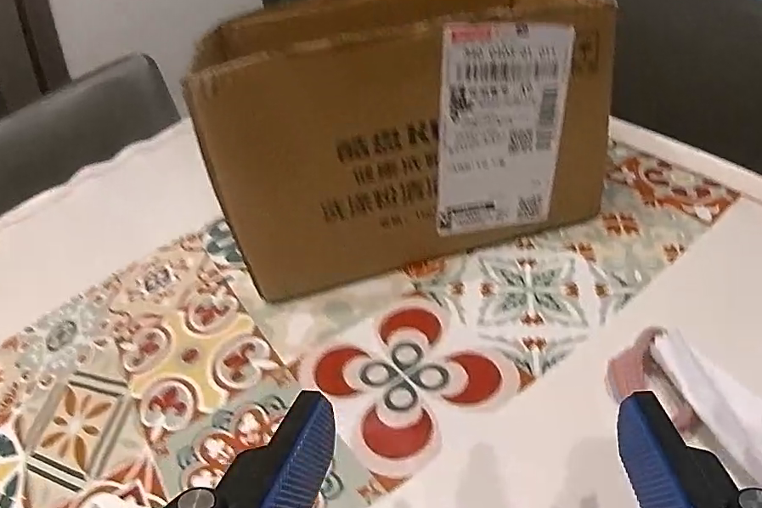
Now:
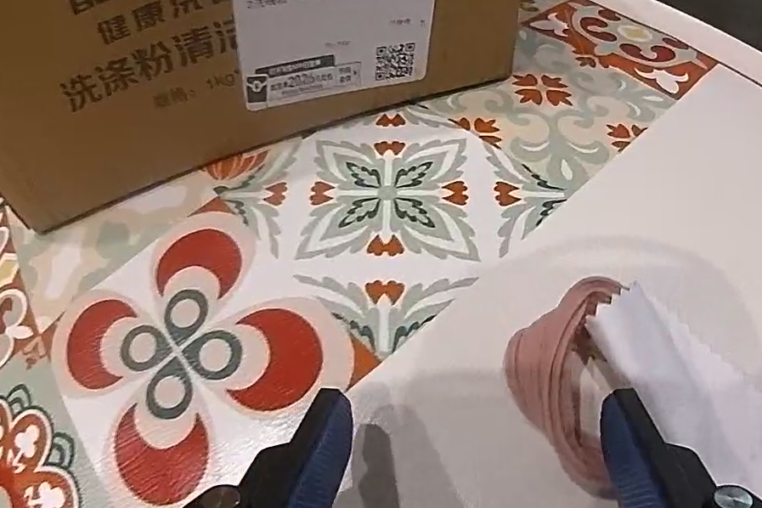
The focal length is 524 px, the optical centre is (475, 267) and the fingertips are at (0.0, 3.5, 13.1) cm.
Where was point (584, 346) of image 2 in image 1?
[650, 368]
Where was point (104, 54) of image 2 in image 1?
[354, 190]
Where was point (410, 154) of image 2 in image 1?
[541, 267]
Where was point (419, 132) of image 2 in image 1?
[544, 253]
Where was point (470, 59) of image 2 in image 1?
[574, 205]
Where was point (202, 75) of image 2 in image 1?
[414, 209]
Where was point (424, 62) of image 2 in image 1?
[547, 208]
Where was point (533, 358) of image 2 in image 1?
[622, 371]
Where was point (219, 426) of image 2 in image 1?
[439, 415]
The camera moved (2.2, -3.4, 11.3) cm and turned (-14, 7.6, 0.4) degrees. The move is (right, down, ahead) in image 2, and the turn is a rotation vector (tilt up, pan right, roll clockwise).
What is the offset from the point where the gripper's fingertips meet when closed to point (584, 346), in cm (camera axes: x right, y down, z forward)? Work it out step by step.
In image 1: (650, 368)
Lens distortion: small
Without the rotation = (650, 368) rotated by (14, -7.6, -0.4) degrees = (573, 236)
Shift in y = 236 - 346 = -110 px
Pixels from centre = 236 - 267 = -31 px
Depth = (focal length * move down - pixels from centre * move ahead) / shift = (524 * (-3.4) - (-31) * 11.3) / (-110) = (-1781.6 - (-350.3)) / (-110) = -1431.3 / (-110) = 13.0 cm
Right of the camera = (x - centre x) * depth / focal length = (584 - 475) * 13.0 / 524 = 2.7 cm
Down from the camera = (y - centre y) * depth / focal length = (346 - 267) * 13.0 / 524 = 2.0 cm
Offset = (right, down, depth) - fingertips = (2.7, 2.0, 13.0) - (0.0, 3.5, 13.1) = (2.7, -1.5, -0.1) cm
Is that point where the fingertips would close? maybe
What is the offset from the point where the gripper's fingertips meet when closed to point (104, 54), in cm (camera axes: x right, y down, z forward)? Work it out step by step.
In image 1: (354, 190)
Lens distortion: too large to triangulate
Depth ~ 12.8 cm
Right of the camera ~ -12.1 cm
Down from the camera ~ -6.9 cm
Offset = (right, down, depth) - fingertips = (-12.1, -6.9, 12.8) - (0.0, 3.5, 13.1) = (-12.1, -10.4, -0.3) cm
Is that point where the fingertips would close? no
